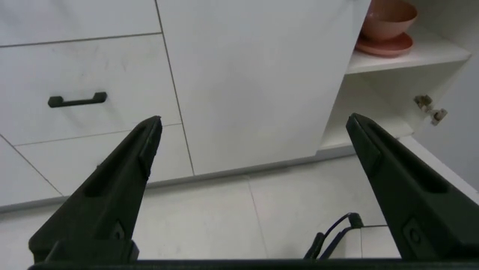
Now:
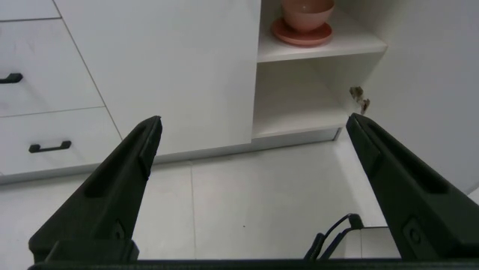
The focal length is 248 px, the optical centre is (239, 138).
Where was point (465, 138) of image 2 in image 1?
out of view
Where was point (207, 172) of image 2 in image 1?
[267, 187]
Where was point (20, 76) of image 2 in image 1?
[105, 95]
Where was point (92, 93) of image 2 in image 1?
[173, 110]
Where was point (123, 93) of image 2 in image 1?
[205, 109]
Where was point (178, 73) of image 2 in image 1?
[265, 88]
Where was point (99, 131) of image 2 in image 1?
[170, 149]
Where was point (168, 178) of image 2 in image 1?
[228, 193]
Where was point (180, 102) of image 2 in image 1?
[259, 117]
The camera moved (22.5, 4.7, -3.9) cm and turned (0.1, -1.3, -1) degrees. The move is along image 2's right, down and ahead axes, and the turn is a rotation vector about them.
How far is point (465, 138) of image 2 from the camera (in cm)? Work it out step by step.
Match in image 1: out of view, so can't triangulate
Depth by eye: about 55.6 cm
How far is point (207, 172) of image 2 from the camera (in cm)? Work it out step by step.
Match in image 1: (267, 187)
Lens distortion: small
With the camera's turn undone = (267, 187) rotated by (-0.1, 1.3, 1) degrees = (272, 188)
Shift in x = 272 - 207 = 65 px
Pixels from centre = 272 - 239 = 33 px
Depth = (focal length * move right - pixels from centre * move ahead) / shift = (248 * 22.5 - 33 * (-3.9)) / 65 = (5580 - (-128.7)) / 65 = 5708.7 / 65 = 87.8 cm
